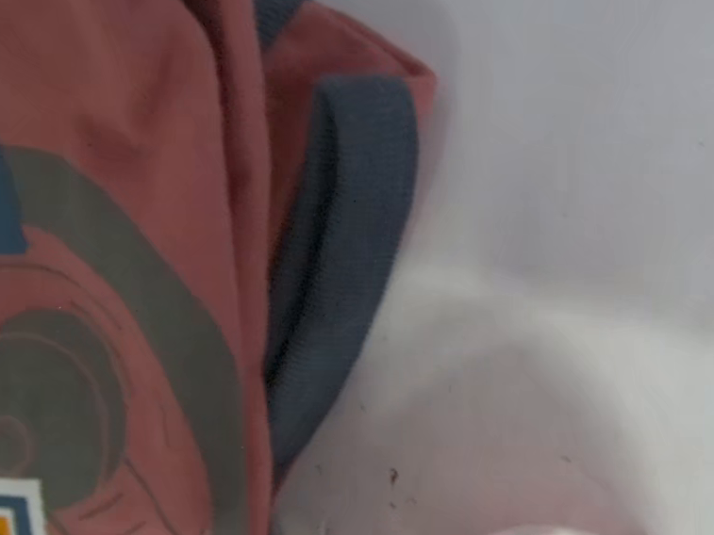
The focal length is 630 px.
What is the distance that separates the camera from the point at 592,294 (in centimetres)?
13.6

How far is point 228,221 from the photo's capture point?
0.395ft

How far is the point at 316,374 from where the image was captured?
15.0 centimetres

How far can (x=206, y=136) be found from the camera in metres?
0.12

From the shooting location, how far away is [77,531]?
129 millimetres

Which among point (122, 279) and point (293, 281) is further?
point (293, 281)

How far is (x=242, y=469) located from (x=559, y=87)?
10.0 cm

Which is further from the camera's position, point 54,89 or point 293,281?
point 293,281

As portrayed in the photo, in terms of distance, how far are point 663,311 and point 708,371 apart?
16 mm

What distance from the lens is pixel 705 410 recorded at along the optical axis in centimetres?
12.7

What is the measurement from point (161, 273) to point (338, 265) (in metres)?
0.04

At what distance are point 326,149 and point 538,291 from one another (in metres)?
0.05

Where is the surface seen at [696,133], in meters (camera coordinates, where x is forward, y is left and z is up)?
(0.127, -0.073, 0.028)

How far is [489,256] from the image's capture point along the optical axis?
14.5 centimetres

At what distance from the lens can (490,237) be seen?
0.477ft

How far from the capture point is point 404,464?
155 mm

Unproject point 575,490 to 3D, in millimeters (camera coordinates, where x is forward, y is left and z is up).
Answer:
(139, -51, -49)

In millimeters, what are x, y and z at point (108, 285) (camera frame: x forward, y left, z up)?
(122, 40, -3)

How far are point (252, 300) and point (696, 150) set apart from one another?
97mm

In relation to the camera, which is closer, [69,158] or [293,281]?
[69,158]

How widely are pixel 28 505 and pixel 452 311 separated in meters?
0.09
